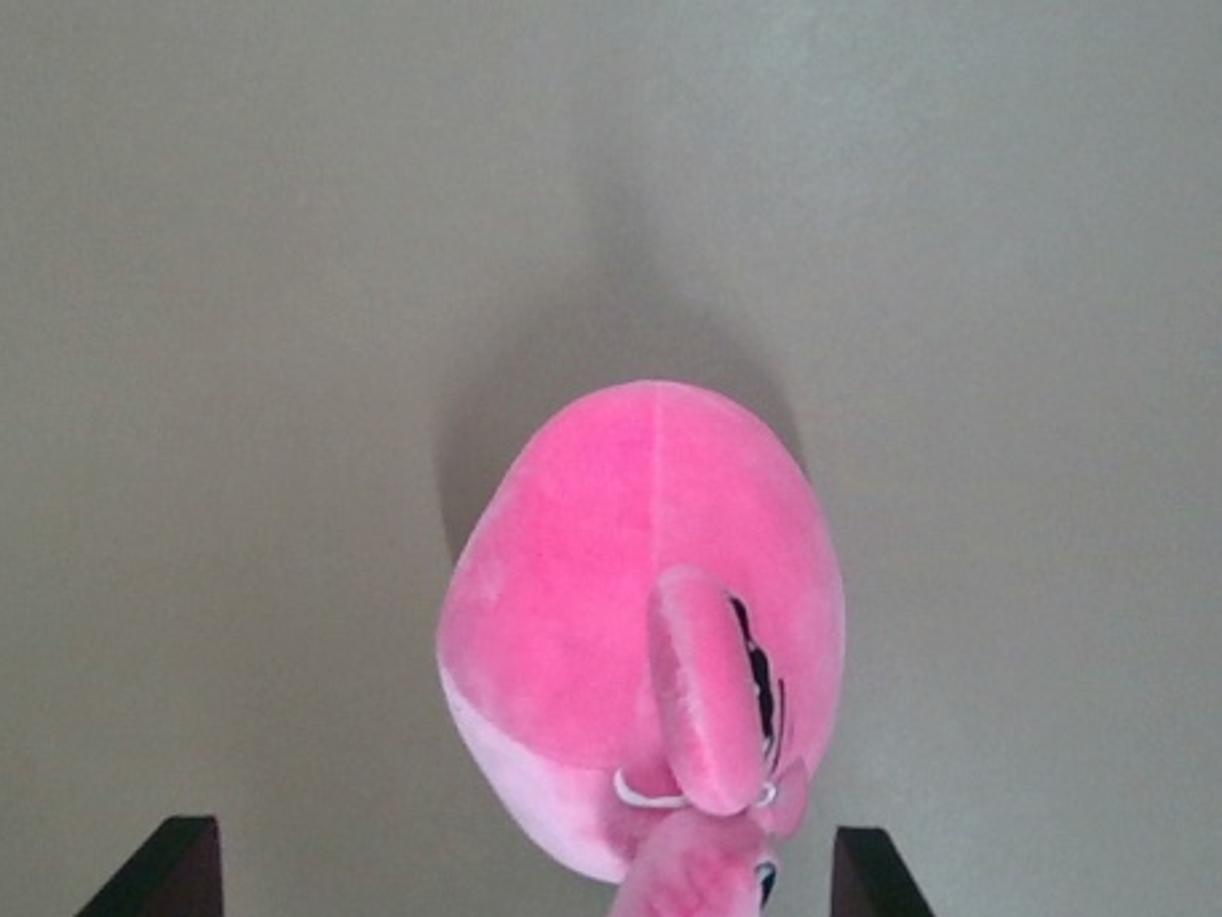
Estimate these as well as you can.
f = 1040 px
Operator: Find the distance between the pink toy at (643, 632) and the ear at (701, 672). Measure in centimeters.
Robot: That's roughly 3.3 centimeters.
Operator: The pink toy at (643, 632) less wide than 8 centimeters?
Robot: no
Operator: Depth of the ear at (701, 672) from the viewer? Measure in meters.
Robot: Estimated at 0.256 meters.
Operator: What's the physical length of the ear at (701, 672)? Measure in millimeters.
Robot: Maybe 62 millimeters.
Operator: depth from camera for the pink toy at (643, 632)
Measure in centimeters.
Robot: Estimated at 28.5 centimeters.
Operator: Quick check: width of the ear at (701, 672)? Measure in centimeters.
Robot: Maybe 2.6 centimeters.
